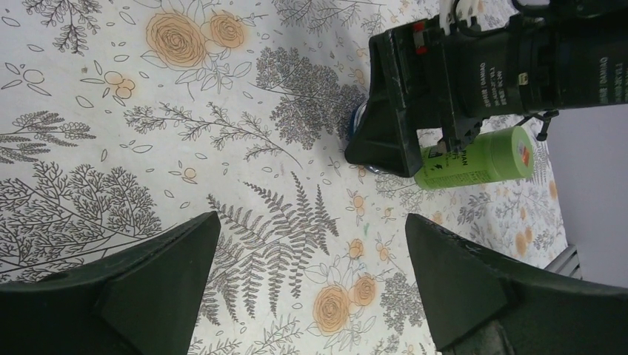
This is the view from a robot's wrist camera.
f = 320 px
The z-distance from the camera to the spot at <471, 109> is 22.2 cm.
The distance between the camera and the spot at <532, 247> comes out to 54.6 cm.
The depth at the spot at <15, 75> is 16.4 cm.
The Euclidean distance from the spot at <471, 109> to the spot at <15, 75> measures 27.1 cm.
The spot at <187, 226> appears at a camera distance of 12.1 cm.
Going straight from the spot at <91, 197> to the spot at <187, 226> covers 9.5 cm.
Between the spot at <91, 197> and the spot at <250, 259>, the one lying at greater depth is the spot at <250, 259>.
